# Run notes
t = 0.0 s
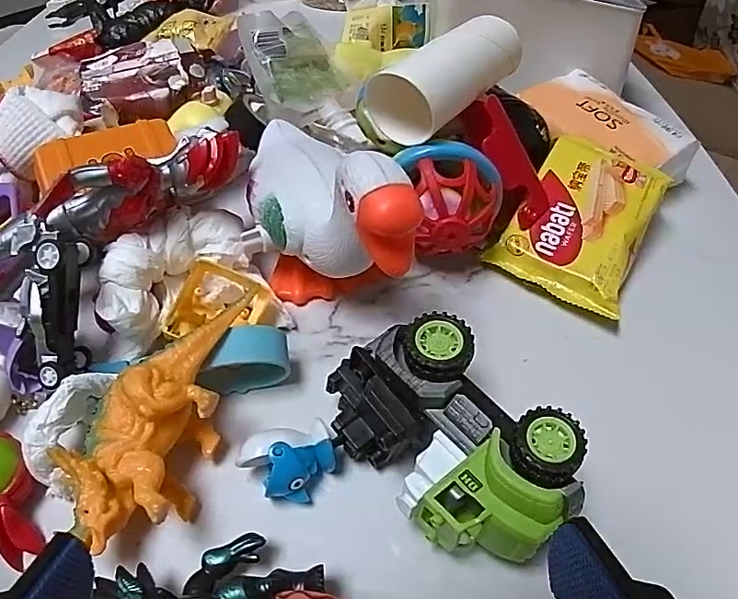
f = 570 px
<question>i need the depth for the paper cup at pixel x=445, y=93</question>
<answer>The camera is 25 centimeters from the paper cup at pixel x=445, y=93.</answer>
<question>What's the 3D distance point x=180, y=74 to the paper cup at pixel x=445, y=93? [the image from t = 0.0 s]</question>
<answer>17 centimeters</answer>
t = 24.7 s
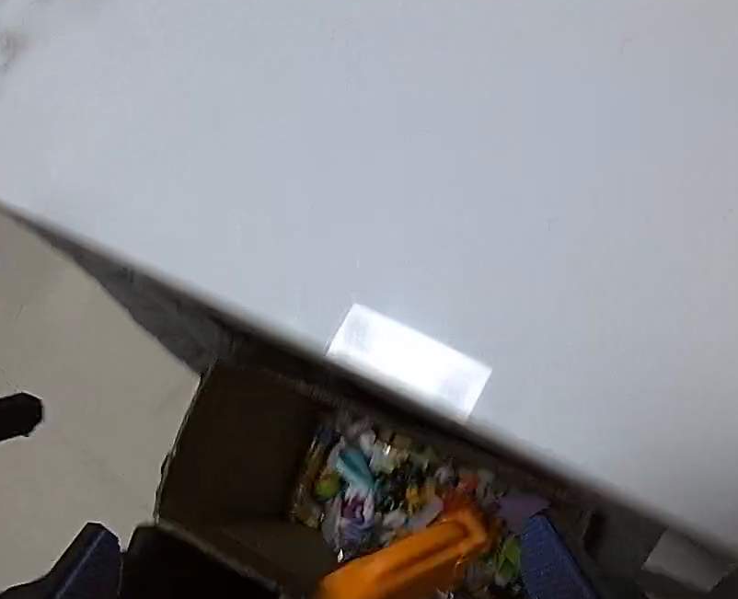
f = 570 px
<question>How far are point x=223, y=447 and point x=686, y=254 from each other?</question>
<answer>My estimate is 55 centimeters.</answer>
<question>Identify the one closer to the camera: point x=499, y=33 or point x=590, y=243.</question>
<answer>Point x=590, y=243 is in front.</answer>
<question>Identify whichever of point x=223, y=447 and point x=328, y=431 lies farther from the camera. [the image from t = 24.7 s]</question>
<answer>Point x=328, y=431 is deeper.</answer>
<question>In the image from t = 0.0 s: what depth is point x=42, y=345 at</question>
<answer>About 21 centimeters from the camera.</answer>
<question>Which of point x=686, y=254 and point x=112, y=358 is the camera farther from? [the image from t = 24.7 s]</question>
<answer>It would be point x=112, y=358.</answer>
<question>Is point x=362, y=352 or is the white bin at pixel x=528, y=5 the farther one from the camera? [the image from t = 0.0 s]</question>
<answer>The white bin at pixel x=528, y=5 is more distant.</answer>
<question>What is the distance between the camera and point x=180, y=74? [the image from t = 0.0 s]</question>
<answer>Looks like 32 centimeters.</answer>
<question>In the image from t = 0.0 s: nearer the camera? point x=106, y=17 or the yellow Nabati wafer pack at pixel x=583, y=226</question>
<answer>It's the yellow Nabati wafer pack at pixel x=583, y=226.</answer>
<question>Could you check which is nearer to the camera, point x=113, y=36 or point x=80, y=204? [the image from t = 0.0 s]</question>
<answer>Looks like point x=80, y=204.</answer>
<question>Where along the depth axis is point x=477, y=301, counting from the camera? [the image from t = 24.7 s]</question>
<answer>It's about 13 centimeters away.</answer>
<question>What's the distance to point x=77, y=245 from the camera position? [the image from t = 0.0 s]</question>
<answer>Roughly 22 centimeters.</answer>
